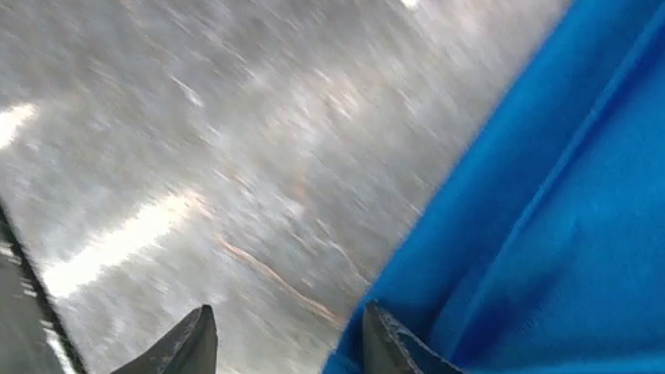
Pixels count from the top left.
- Euclidean distance to the cloth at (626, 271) from fingertips (cm): 7.7
